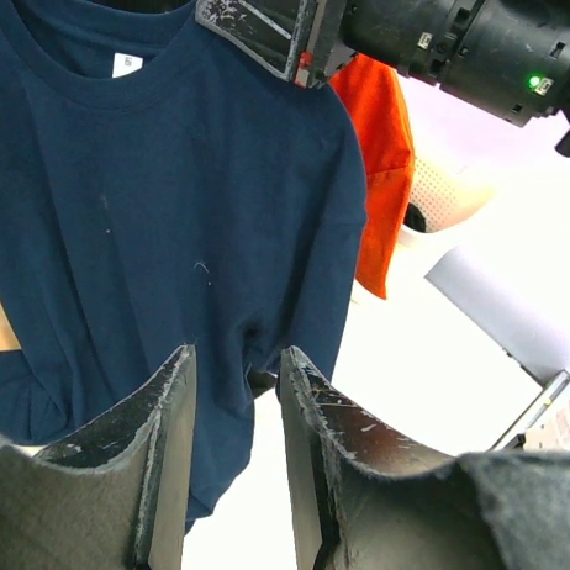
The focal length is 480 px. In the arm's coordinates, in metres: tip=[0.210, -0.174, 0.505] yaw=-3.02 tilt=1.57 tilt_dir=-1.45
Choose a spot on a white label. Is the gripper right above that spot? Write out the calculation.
White label: pixel (125, 64)
Going straight down, the gripper lands: below the picture
Error right in the picture ≈ -0.077 m
Error up in the picture ≈ 0.271 m
Picture right, in the arm's axes = (cos(yaw), sin(yaw)) = (cos(-3.02), sin(-3.02)) = (-0.993, -0.121)
Picture up, in the arm's axes = (-sin(yaw), cos(yaw)) = (0.121, -0.993)
Move = error right × picture right + error up × picture up = -0.077 × (-0.993, -0.121) + 0.271 × (0.121, -0.993) = (0.109, -0.260) m
New position = tip + move = (0.210, -0.174) + (0.109, -0.260) = (0.319, -0.434) m
Distance to move = √(0.109² + (-0.260)²) = 0.282 m
Lined up (within 0.02 m)? 0.282 ≥ 0.02, so no
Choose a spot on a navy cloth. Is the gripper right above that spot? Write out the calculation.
Navy cloth: pixel (158, 209)
Going straight down, the gripper lands: below the picture
Error right in the picture ≈ -0.042 m
Error up in the picture ≈ 0.227 m
Picture right, in the arm's axes = (cos(yaw), sin(yaw)) = (cos(-3.02), sin(-3.02)) = (-0.993, -0.121)
Picture up, in the arm's axes = (-sin(yaw), cos(yaw)) = (0.121, -0.993)
Move = error right × picture right + error up × picture up = -0.042 × (-0.993, -0.121) + 0.227 × (0.121, -0.993) = (0.069, -0.220) m
New position = tip + move = (0.210, -0.174) + (0.069, -0.220) = (0.279, -0.394) m
Distance to move = √(0.069² + (-0.220)²) = 0.231 m
Lined up (within 0.02 m)? 0.231 ≥ 0.02, so no
